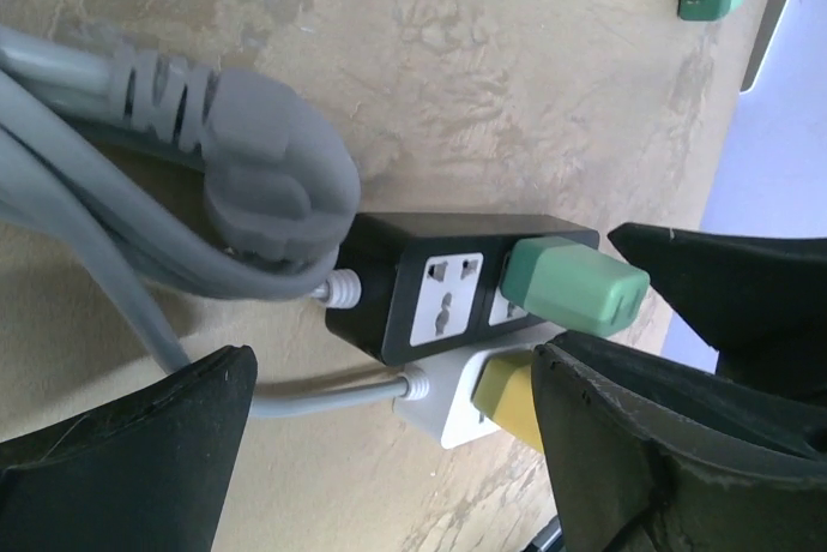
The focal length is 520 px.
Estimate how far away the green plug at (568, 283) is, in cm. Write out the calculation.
Real size: about 5.5 cm
Edges: (509, 258), (637, 313)
Apparent size = sqrt((637 - 509)^2 + (313 - 258)^2) = 139 px
Depth = focal length * real size / apparent size = 520 * 5.5 / 139 = 20.6 cm
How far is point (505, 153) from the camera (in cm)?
24.5
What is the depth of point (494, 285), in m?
0.213
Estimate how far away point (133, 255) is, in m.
0.106
